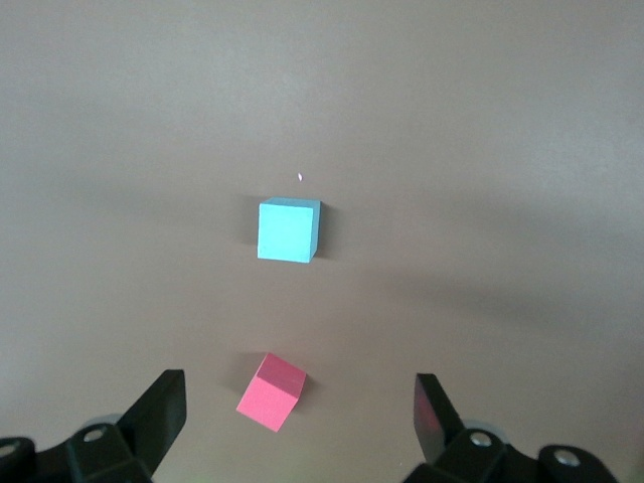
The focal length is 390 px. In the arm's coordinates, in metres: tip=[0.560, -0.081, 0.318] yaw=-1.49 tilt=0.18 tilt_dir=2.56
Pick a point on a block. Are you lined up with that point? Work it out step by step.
Block: at (274, 391)
Where the gripper would land: (345, 236)
Gap right in the image ≈ -0.086 m
Gap up in the image ≈ -0.187 m
Image right, in the arm's axes = (cos(yaw), sin(yaw)) = (cos(-1.49), sin(-1.49)) = (0.081, -0.997)
Image up, in the arm's axes = (-sin(yaw), cos(yaw)) = (0.997, 0.081)
Move = gap right × image right + gap up × image up = -0.086 × (0.081, -0.997) + (-0.187) × (0.997, 0.081) = (-0.193, 0.071) m
New position = tip + move = (0.560, -0.081) + (-0.193, 0.071) = (0.367, -0.010) m
Distance to move = √((-0.193)² + 0.071²) = 0.206 m
Lined up (within 0.02 m)? 0.206 ≥ 0.02, so no
